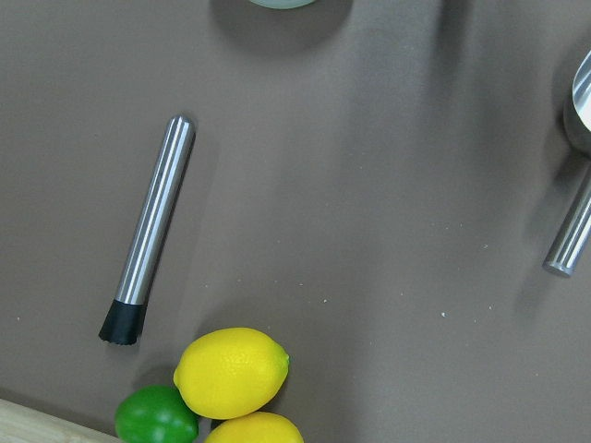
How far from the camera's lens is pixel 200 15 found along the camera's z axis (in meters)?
0.408

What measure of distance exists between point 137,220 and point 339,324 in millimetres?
209

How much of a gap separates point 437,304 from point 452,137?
142 mm

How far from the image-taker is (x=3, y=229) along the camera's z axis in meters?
0.420

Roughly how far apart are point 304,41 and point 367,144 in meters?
0.114

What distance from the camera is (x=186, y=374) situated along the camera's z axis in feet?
1.061

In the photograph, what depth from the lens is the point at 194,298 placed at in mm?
385

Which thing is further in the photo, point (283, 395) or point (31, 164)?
point (31, 164)

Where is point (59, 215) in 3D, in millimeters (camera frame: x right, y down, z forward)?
(-229, -4, 412)

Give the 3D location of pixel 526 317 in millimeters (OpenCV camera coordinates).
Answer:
(185, 78, 343)

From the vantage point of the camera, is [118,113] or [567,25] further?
[118,113]

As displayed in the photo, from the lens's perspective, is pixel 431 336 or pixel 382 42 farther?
pixel 382 42

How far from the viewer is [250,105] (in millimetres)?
393

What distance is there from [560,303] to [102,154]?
16.69 inches

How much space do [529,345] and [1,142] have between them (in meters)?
0.523

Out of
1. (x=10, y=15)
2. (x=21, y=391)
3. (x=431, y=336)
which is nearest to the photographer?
(x=431, y=336)

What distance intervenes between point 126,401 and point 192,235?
14.7cm

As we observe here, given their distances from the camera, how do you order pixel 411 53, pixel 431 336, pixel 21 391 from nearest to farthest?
pixel 431 336 → pixel 411 53 → pixel 21 391

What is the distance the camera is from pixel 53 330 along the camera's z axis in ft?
1.319

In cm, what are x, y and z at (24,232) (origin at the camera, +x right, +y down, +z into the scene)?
(-26.5, 1.2, 41.6)

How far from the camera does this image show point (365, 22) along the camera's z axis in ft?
1.259

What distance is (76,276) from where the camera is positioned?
1.324 feet

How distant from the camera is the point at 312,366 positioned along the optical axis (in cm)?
36.4
